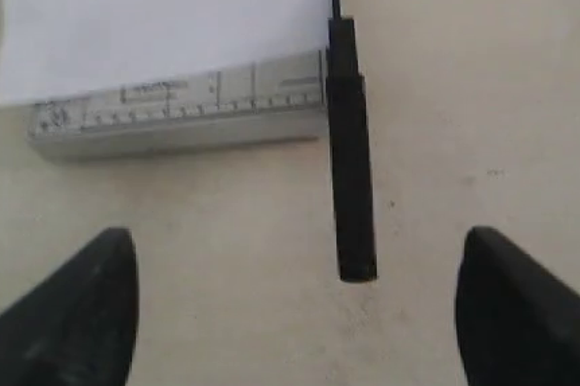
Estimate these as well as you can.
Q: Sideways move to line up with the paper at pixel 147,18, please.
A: 3.7 in to the left
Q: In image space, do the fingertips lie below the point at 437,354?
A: no
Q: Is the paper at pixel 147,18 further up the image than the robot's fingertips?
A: yes
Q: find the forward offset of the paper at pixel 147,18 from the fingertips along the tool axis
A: 12.3 in
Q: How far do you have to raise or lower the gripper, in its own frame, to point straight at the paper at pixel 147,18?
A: 1.1 in down
